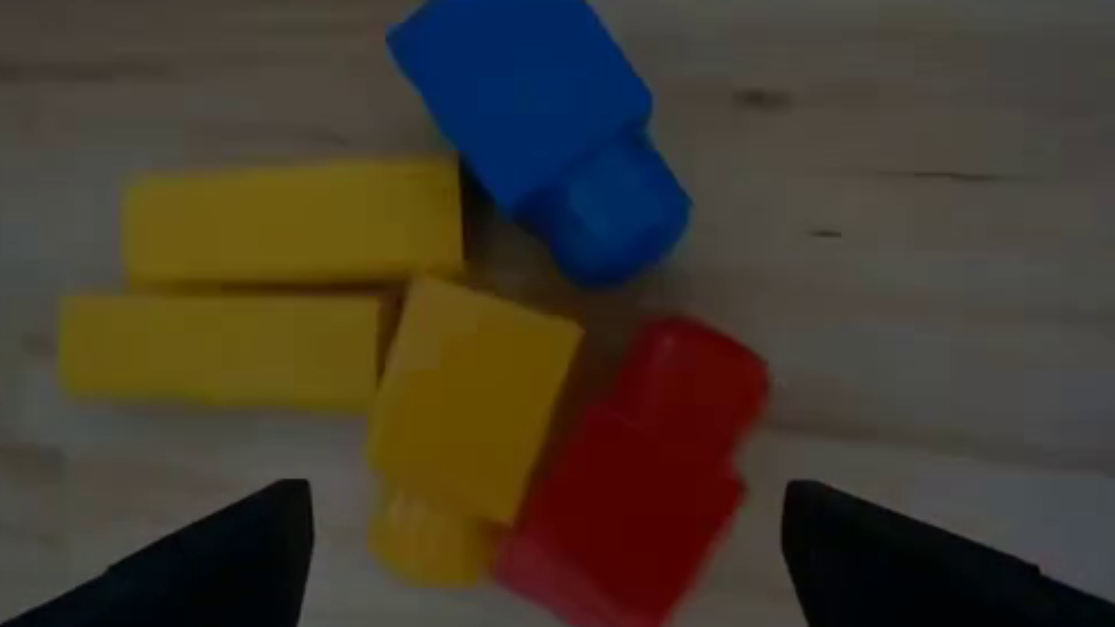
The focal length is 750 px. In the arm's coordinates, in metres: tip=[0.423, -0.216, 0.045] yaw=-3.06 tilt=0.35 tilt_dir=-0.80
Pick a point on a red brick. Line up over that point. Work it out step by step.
Red brick: at (635, 482)
Spot straight below the gripper: (571, 475)
Error right in the picture: about 0.011 m
Error up in the picture: about -0.001 m
Picture right, in the arm's axes = (cos(yaw), sin(yaw)) = (cos(-3.06), sin(-3.06)) = (-0.997, -0.082)
Picture up, in the arm's axes = (-sin(yaw), cos(yaw)) = (0.082, -0.997)
Move = error right * picture right + error up * picture up = 0.011 * (-0.997, -0.082) + (-0.001) * (0.082, -0.997) = (-0.011, 0.000) m
Target = tip + move = (0.423, -0.216) + (-0.011, 0.000) = (0.412, -0.216) m
Distance to move = sqrt((-0.011)^2 + 0.000^2) = 0.011 m
Already lined up (within 0.02 m)? 0.011 < 0.02, so yes
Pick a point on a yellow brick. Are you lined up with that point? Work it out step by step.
Yellow brick: at (466, 413)
Spot straight below the gripper: (571, 475)
Error right in the picture: about -0.018 m
Error up in the picture: about 0.011 m
Picture right, in the arm's axes = (cos(yaw), sin(yaw)) = (cos(-3.06), sin(-3.06)) = (-0.997, -0.082)
Picture up, in the arm's axes = (-sin(yaw), cos(yaw)) = (0.082, -0.997)
Move = error right * picture right + error up * picture up = -0.018 * (-0.997, -0.082) + 0.011 * (0.082, -0.997) = (0.019, -0.009) m
Target = tip + move = (0.423, -0.216) + (0.019, -0.009) = (0.442, -0.225) m
Distance to move = sqrt(0.019^2 + (-0.009)^2) = 0.021 m
Lined up (within 0.02 m)? 0.021 >= 0.02, so no
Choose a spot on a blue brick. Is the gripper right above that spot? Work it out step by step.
Blue brick: at (532, 117)
Spot straight below the gripper: (571, 475)
Error right in the picture: about -0.007 m
Error up in the picture: about 0.062 m
Picture right, in the arm's axes = (cos(yaw), sin(yaw)) = (cos(-3.06), sin(-3.06)) = (-0.997, -0.082)
Picture up, in the arm's axes = (-sin(yaw), cos(yaw)) = (0.082, -0.997)
Move = error right * picture right + error up * picture up = -0.007 * (-0.997, -0.082) + 0.062 * (0.082, -0.997) = (0.012, -0.061) m
Target = tip + move = (0.423, -0.216) + (0.012, -0.061) = (0.435, -0.277) m
Distance to move = sqrt(0.012^2 + (-0.061)^2) = 0.062 m
Lined up (within 0.02 m)? 0.062 >= 0.02, so no
